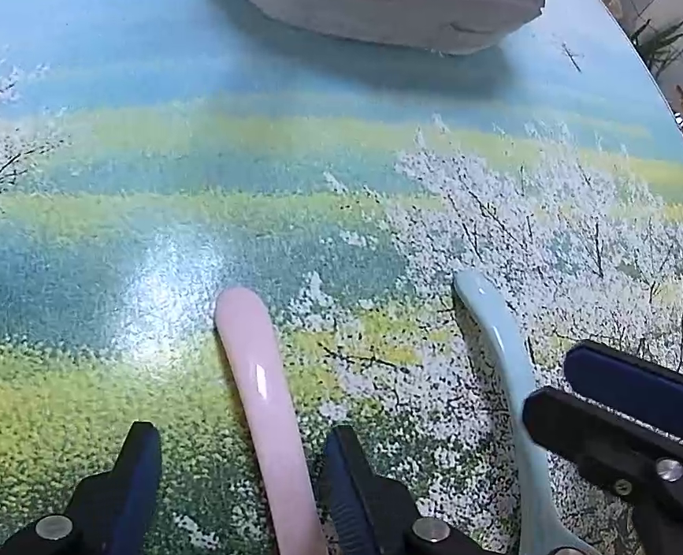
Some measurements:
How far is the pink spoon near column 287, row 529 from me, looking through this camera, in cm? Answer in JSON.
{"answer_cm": 11.7}
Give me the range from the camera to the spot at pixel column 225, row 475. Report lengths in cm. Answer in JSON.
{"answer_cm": 12.0}
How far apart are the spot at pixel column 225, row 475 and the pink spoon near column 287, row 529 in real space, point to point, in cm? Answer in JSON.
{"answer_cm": 2.3}
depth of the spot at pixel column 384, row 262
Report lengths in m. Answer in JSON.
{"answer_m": 0.159}
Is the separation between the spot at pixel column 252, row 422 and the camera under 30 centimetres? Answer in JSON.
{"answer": true}
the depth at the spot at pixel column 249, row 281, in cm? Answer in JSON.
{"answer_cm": 14.1}
